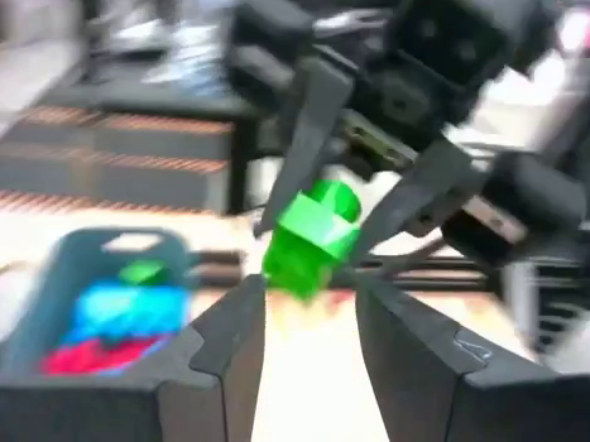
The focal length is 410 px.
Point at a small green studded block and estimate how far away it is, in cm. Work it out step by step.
Location: (315, 234)
Edges: (280, 221), (348, 255)
Size in the image = √((348 - 280)² + (255 - 221)²) = 76 px
Physical size ≈ 2.7 cm
Depth = focal length · physical size / size in the image = 410 · 2.7 / 76 = 14.6 cm
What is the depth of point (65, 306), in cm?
54.3
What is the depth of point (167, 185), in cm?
94.3
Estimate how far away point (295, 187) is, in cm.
16.3
